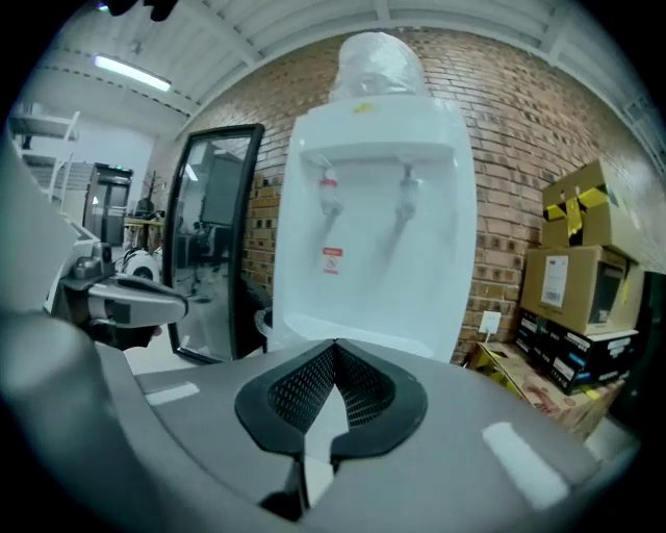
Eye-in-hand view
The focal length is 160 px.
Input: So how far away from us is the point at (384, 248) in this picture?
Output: The depth is 22.8 cm.
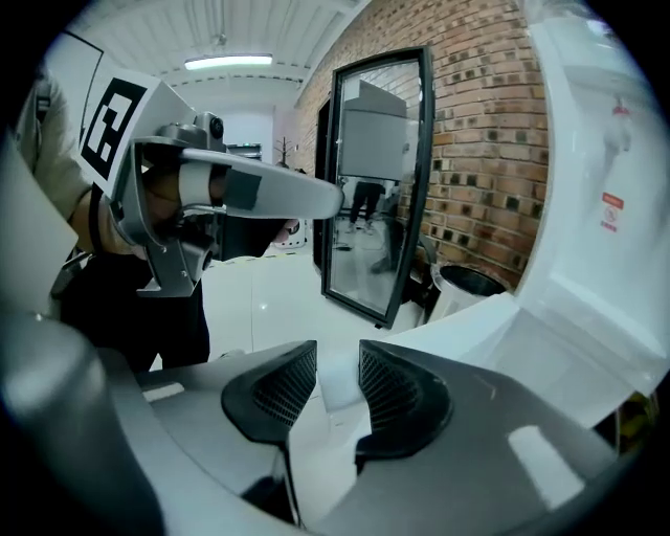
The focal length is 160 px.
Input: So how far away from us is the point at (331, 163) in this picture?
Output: The depth is 54.2 cm.
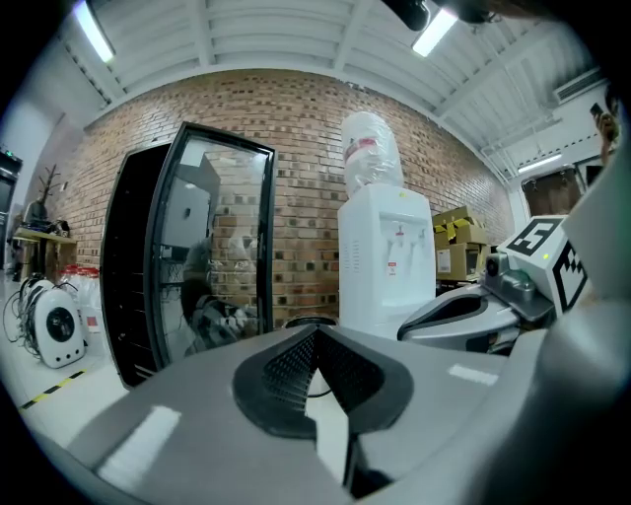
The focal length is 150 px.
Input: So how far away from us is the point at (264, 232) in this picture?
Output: The depth is 47.2 cm.
